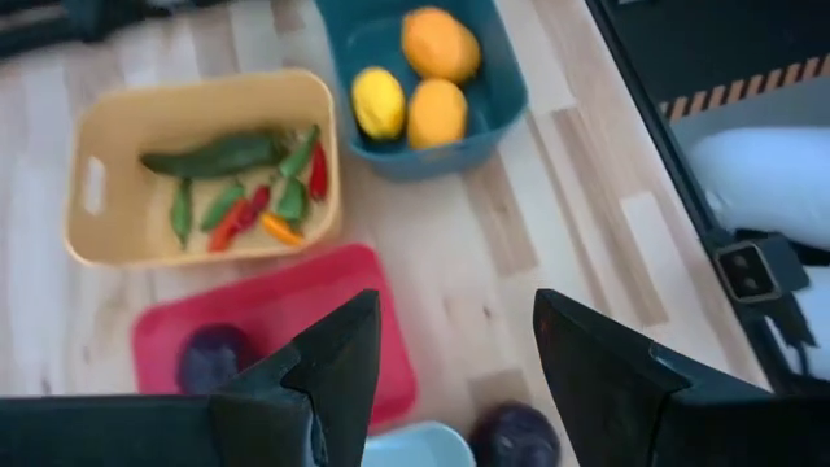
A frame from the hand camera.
1. how far to strafe and how far to raise or lower to aim at the plum seen at (217, 354)
[mm] Positive means left and up.
(156, -126)
2. How far must the arm move sideways so the gripper is aligned with the yellow basket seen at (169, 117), in mm? Positive means left.
227
3. Could you estimate how far the small red chili seen at (318, 182) is from the fingertips of the gripper, in mm?
296
4. Compute the up-down displacement of the yellow basket from the gripper's pointing axis in the gripper's own frame. [mm] Count up as positive.
31
5. how far do the fingers have to go forward to get to the plum seen at (217, 354)
[mm]
157
6. i need the depth for the yellow basket
[mm]
360
